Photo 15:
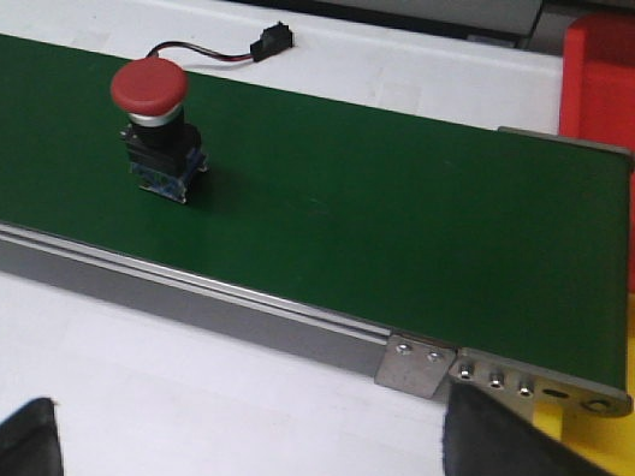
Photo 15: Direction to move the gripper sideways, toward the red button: left.
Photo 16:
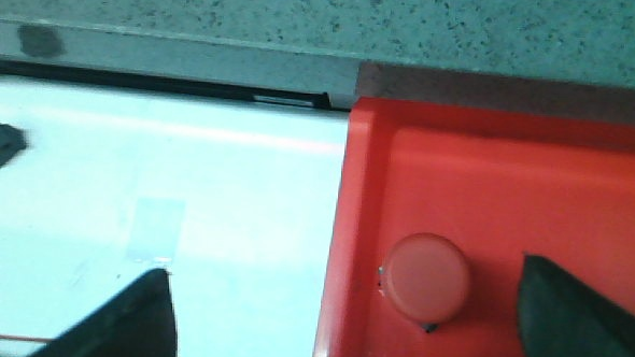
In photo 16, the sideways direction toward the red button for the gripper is right.
